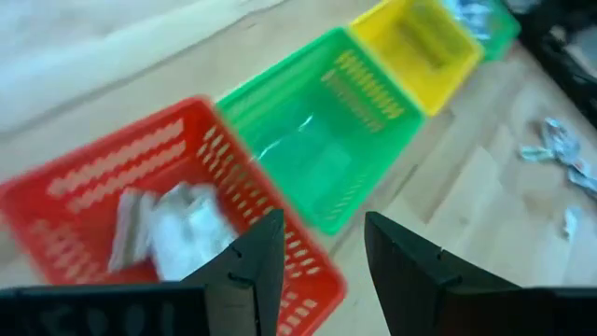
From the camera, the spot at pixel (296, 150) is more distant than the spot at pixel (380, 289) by 18 cm.
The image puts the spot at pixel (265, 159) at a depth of 26 cm.
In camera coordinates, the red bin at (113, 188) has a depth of 19 cm.
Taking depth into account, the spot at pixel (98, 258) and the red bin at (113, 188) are 4 cm apart.
